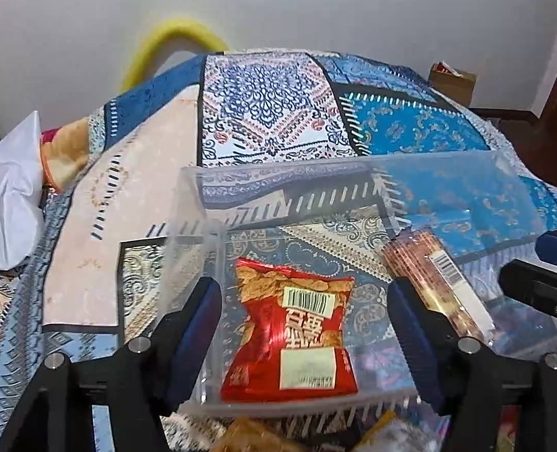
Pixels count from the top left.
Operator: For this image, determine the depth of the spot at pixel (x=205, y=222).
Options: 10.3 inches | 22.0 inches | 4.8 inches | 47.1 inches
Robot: 10.3 inches
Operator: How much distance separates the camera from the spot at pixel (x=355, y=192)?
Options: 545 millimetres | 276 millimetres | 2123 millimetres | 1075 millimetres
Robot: 276 millimetres
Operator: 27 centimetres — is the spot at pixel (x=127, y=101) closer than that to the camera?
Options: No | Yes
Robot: No
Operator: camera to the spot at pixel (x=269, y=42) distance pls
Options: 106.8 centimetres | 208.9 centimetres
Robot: 106.8 centimetres
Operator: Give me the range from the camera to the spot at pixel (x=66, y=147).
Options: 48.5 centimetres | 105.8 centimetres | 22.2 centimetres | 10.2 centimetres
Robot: 48.5 centimetres
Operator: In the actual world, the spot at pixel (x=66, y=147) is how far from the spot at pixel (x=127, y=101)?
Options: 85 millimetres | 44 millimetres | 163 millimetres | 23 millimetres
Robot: 163 millimetres
